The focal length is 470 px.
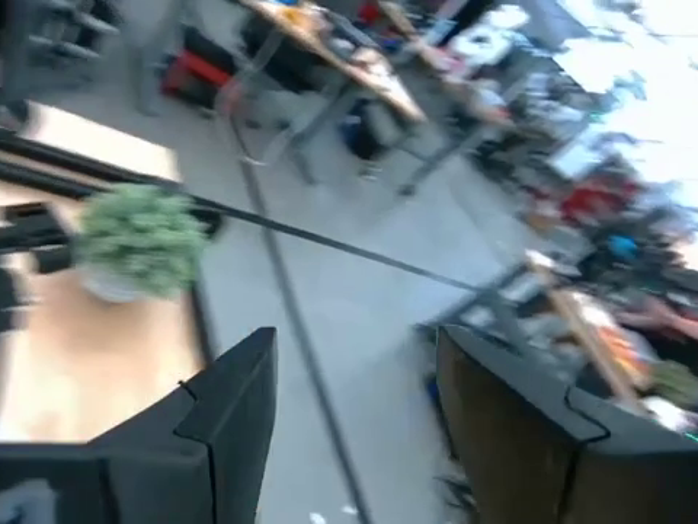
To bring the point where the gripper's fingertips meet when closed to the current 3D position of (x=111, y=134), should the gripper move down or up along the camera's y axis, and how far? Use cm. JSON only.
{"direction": "up", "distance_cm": 23.1}

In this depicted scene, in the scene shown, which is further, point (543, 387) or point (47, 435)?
point (47, 435)

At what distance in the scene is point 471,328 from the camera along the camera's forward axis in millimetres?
3000

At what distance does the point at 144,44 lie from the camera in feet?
9.13

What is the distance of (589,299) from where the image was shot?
2.57 meters

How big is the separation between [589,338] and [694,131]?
3.27 m

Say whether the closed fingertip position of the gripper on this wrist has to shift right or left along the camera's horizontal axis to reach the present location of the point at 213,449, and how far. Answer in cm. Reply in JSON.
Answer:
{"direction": "left", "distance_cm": 1.9}

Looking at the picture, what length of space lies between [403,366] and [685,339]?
1469mm

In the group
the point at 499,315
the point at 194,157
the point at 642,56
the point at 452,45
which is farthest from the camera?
the point at 642,56

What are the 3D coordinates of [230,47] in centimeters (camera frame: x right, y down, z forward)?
(-76.6, -137.9, 296.0)

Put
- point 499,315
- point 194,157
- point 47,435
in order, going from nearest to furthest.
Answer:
point 47,435
point 194,157
point 499,315

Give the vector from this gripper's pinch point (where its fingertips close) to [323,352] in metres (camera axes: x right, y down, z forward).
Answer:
(-0.127, 0.412, 2.115)

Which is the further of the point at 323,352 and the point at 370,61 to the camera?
the point at 370,61

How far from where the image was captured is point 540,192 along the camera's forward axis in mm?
5050

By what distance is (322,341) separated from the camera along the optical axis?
227.7cm

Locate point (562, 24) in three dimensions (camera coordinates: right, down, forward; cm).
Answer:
(200.4, -225.1, 459.9)

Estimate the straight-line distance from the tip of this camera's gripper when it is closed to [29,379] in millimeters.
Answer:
477

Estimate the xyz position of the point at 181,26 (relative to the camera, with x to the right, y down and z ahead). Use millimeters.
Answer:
(-930, -1298, 2516)

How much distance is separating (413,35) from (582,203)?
235.9cm

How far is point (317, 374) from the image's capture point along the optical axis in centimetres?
210.7

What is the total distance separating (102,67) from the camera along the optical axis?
7.665 feet

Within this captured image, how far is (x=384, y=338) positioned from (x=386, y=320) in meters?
0.16

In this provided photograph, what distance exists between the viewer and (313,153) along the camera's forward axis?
140.34 inches

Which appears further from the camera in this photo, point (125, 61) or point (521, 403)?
point (125, 61)

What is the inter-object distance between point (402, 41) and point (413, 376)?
3.02 meters

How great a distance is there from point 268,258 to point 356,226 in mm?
1079

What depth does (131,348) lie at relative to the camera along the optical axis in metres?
0.55
